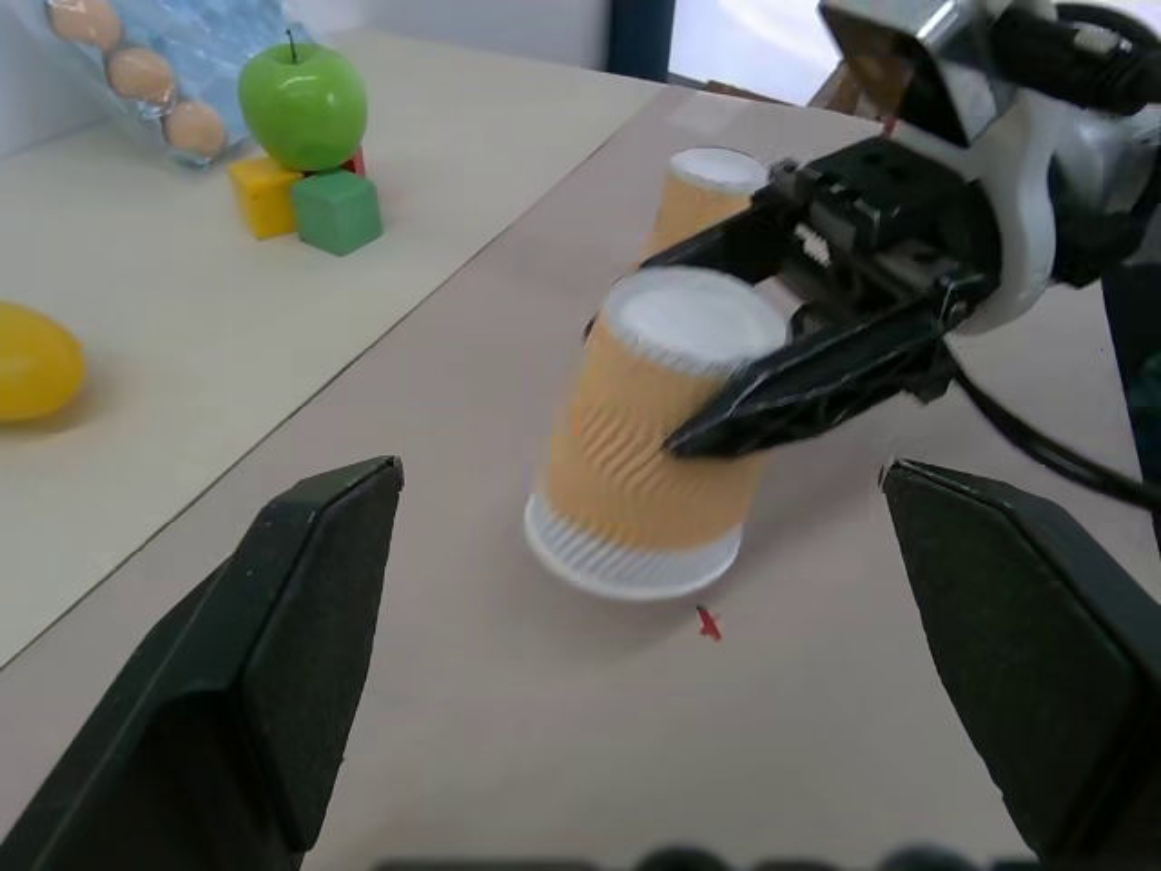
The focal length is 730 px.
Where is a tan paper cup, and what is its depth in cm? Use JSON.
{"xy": [653, 438], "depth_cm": 20.8}
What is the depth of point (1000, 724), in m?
0.075
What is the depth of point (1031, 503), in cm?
7.8
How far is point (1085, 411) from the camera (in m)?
0.373
